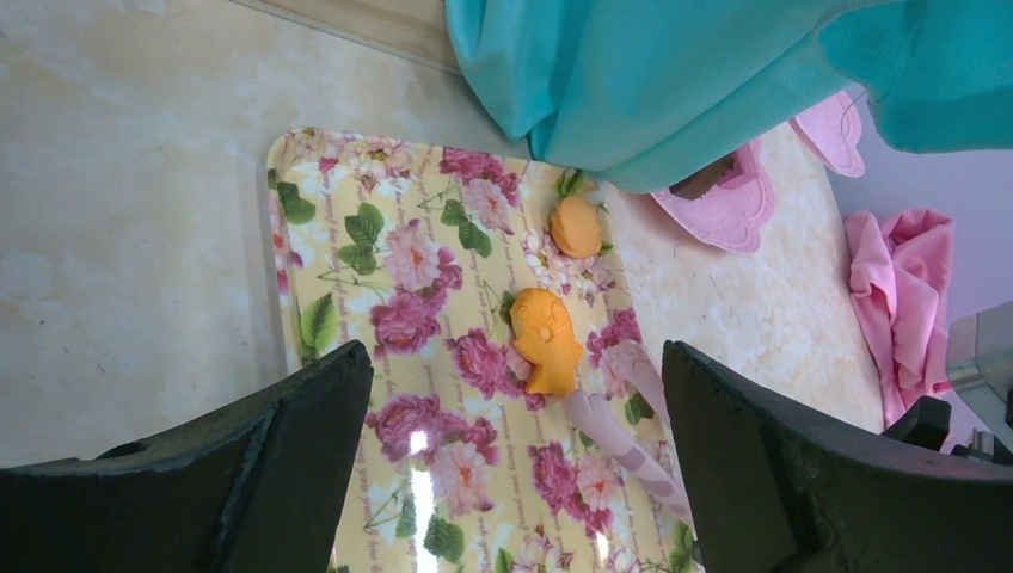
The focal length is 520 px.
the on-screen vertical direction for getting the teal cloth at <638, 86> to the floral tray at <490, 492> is down
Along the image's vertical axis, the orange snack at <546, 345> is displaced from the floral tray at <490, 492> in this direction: up.
